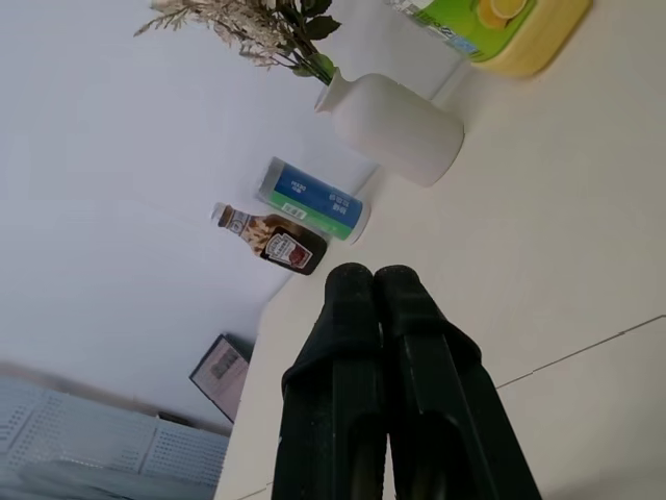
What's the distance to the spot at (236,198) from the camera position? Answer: Around 0.68 metres.
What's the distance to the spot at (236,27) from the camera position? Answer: Around 0.33 metres.
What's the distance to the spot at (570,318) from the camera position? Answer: Around 0.21 metres.
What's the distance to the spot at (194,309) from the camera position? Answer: Around 0.93 metres.
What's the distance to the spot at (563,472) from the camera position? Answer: Around 0.18 metres.
